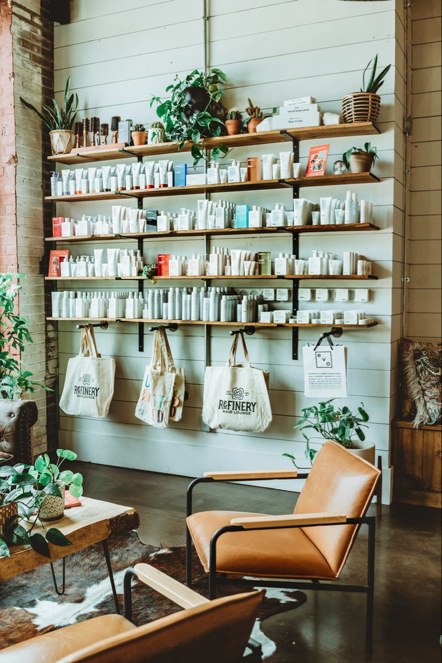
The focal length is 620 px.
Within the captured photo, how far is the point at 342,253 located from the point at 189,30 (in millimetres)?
2029

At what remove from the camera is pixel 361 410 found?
3871mm

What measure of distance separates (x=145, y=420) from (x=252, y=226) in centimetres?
161

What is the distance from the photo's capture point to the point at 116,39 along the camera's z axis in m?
4.85

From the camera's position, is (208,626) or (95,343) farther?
(95,343)

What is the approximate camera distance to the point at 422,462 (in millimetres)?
4047

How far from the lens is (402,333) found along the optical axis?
4.41 meters

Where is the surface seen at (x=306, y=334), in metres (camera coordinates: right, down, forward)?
(0.59, 0.02, 4.29)

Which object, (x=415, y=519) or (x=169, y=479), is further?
(x=169, y=479)

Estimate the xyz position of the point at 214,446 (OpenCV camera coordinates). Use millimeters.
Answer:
(-47, 855, 4605)

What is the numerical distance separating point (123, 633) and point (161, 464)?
355 cm

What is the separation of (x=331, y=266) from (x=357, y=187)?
577 mm

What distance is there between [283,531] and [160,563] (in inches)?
31.5

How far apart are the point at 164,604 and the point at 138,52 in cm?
394

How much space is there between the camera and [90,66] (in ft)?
16.3

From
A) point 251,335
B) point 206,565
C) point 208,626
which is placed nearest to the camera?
point 208,626

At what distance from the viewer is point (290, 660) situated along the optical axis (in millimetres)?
2406

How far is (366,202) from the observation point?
3.87 metres

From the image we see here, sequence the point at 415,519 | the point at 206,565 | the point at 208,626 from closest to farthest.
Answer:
the point at 208,626
the point at 206,565
the point at 415,519

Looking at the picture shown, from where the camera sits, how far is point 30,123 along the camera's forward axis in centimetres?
494

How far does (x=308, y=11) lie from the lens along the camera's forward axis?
4172mm

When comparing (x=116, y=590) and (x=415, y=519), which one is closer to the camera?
(x=116, y=590)

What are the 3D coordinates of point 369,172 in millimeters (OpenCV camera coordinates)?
(913, -982, 3832)
